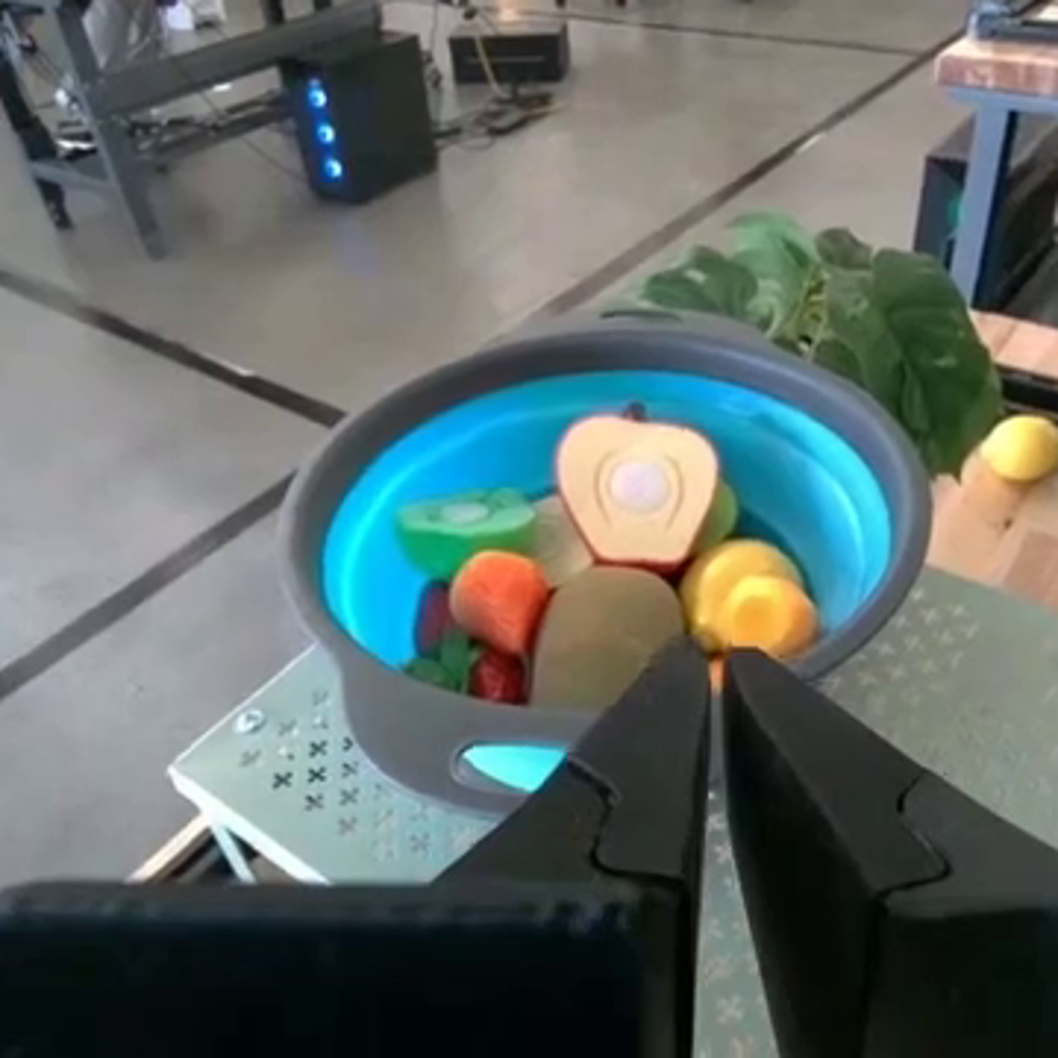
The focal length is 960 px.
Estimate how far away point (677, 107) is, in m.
4.206
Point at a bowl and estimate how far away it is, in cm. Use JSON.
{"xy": [821, 465], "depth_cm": 33.9}
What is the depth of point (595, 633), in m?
0.292
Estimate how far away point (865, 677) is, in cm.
33.4
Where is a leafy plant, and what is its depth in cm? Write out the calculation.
Pixel: (859, 307)
Edges: (735, 249), (1000, 407)
Apparent size = √((1000 - 735)² + (407 - 249)²) = 309 px
Physical size ≈ 14.5 cm
Distance from the camera = focal length · physical size / apparent size = 960 · 14.5 / 309 = 45.0 cm
